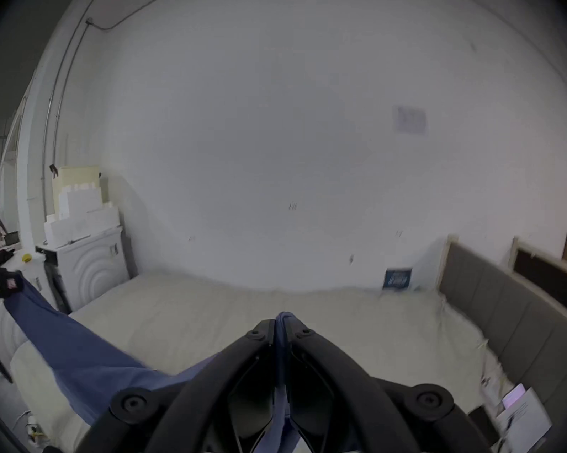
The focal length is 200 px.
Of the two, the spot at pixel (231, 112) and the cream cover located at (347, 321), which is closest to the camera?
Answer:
The cream cover located at (347, 321)
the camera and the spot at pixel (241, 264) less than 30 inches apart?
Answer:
No
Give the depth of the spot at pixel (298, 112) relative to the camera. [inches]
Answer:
Approx. 38.8 inches
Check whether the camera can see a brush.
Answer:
No
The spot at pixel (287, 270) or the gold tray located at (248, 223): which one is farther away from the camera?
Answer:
No gold tray in view
